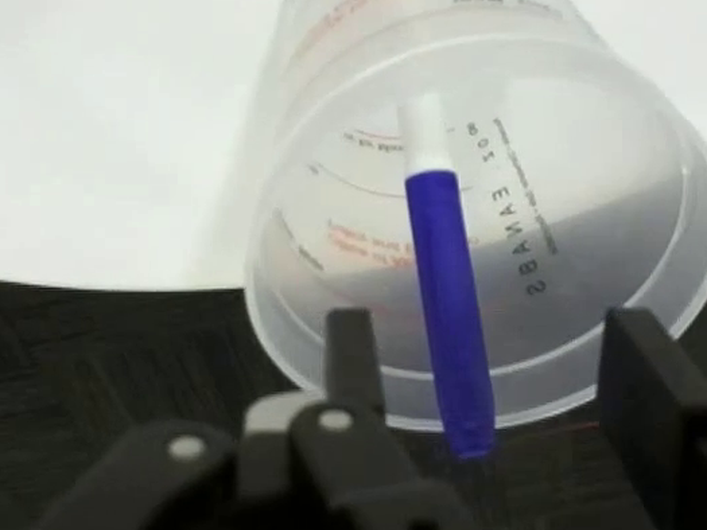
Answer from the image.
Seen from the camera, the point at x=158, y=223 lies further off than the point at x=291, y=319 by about 11.7 cm.
